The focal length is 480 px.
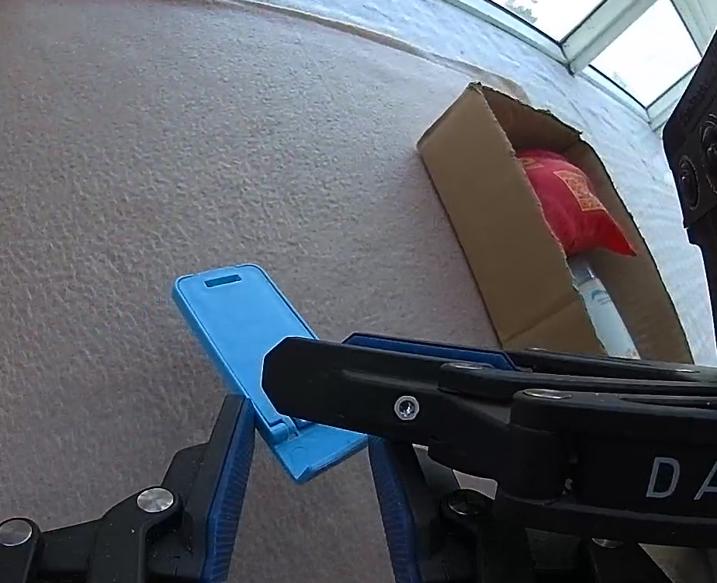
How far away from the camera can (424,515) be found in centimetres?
7.7

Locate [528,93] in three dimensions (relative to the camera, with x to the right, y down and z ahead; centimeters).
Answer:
(23.5, -26.4, 57.7)

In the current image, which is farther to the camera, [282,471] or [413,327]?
[413,327]

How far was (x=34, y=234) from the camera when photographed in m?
0.152

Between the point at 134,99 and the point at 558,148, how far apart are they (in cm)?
33.9

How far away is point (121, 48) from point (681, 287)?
0.753 metres

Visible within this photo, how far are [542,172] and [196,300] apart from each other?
0.246 meters

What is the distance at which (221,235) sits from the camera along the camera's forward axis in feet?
0.663

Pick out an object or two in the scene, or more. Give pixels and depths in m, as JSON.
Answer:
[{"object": "open cardboard box", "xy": [487, 213], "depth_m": 0.274}, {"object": "stand", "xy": [244, 324], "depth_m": 0.143}, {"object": "red packet", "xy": [573, 200], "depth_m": 0.281}]

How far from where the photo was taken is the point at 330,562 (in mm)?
161

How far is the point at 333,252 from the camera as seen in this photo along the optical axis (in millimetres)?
234

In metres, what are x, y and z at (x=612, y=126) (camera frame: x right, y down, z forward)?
(0.525, -0.328, 0.833)

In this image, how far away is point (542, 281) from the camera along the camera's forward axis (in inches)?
9.62

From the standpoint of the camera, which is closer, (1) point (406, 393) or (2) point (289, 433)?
(1) point (406, 393)

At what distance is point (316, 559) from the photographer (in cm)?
15.9

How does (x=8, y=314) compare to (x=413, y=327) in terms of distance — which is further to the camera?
(x=413, y=327)

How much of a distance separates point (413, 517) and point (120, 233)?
0.158m

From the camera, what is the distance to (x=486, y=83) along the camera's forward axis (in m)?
0.486
